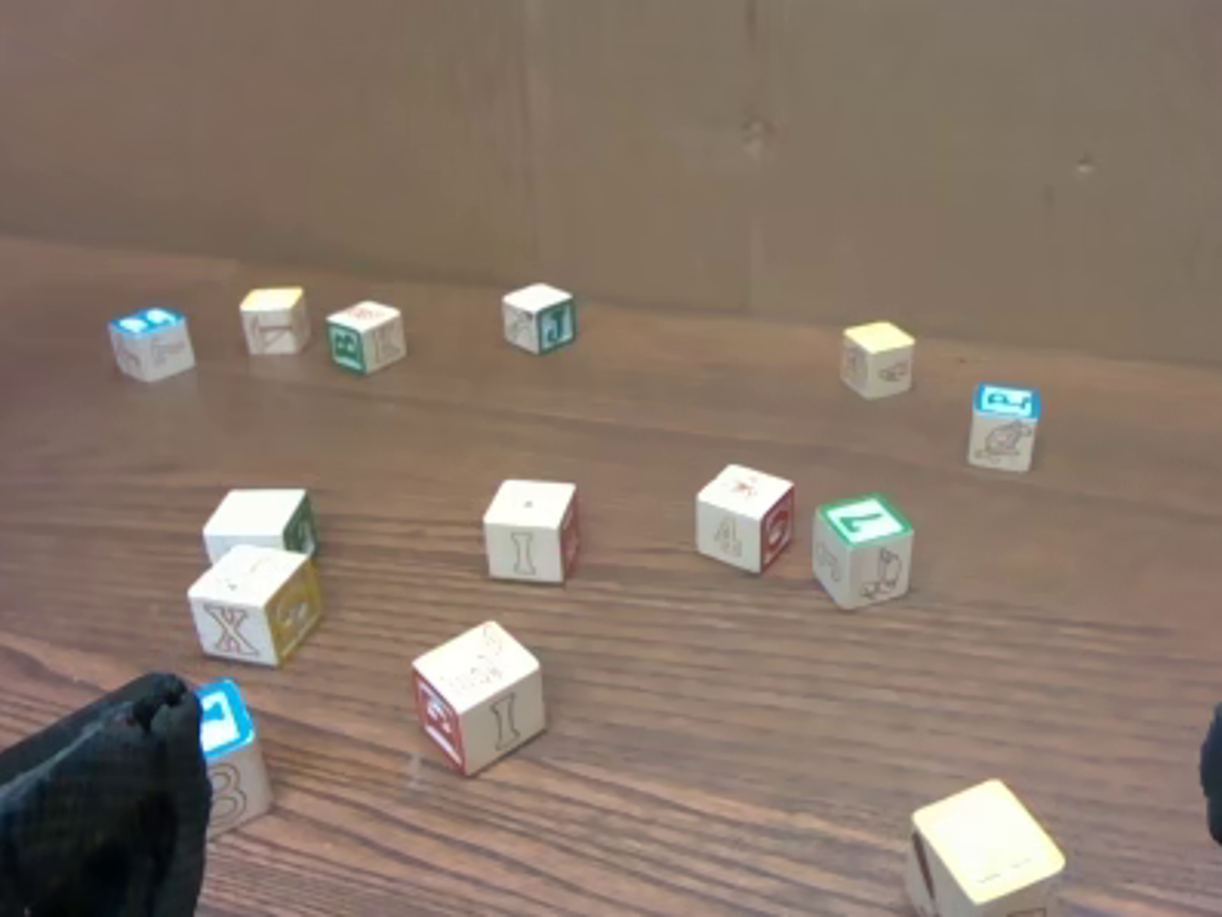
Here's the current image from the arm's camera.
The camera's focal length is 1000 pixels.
### Scanning the photo bottom row first and moving up, which gets encountered later, the pale yellow cube seen at [980, 866] or the white cube seen at [481, 703]?
the white cube

### On a slide of this picture viewed from its reverse side, which way from the pale yellow cube seen at [980, 866] is the white cube seen at [481, 703], right or left?
right

### A scanner reads this picture one horizontal line at a time, beginning with the top line. Which of the white cube seen at [481, 703] or the pale yellow cube seen at [980, 866] does it reach first?
the white cube

### Does a tool sliding straight from the pale yellow cube seen at [980, 866] to the white cube seen at [481, 703] move toward the image's left edge?
yes

